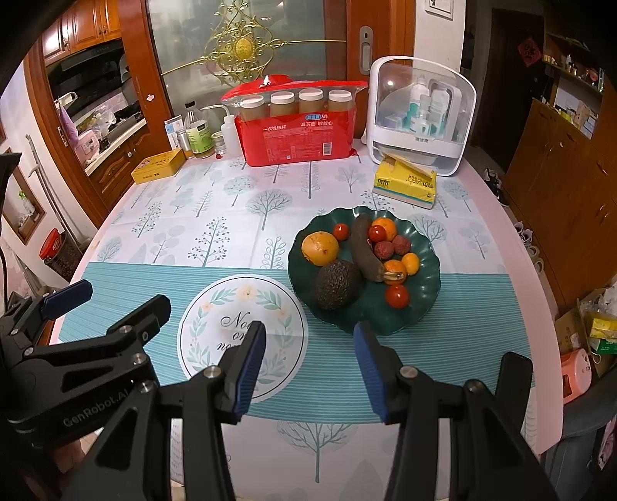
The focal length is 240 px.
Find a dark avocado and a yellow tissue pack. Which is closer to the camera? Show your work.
Dark avocado: pixel (338, 284), depth ≈ 29.6 cm
Yellow tissue pack: pixel (405, 183), depth ≈ 42.8 cm
Compare the depths: 29.6 < 42.8
Closer to the camera: dark avocado
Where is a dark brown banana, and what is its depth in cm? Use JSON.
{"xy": [364, 249], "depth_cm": 34.3}
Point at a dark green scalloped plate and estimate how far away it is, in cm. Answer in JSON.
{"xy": [424, 287], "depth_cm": 32.2}
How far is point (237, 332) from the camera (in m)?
0.318
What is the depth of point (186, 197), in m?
0.521
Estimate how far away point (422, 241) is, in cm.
36.7
